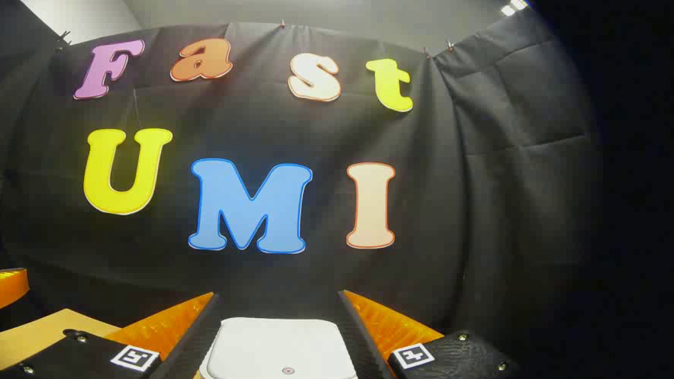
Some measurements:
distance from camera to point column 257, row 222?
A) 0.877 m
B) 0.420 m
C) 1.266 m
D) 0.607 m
D)
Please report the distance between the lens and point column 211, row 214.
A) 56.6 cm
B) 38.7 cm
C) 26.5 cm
A)
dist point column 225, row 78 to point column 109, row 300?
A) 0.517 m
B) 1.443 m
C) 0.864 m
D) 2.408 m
C)
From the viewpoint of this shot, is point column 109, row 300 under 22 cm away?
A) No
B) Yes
A)
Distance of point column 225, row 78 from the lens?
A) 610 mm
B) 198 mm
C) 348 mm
A)
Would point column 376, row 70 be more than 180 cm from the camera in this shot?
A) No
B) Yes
A)
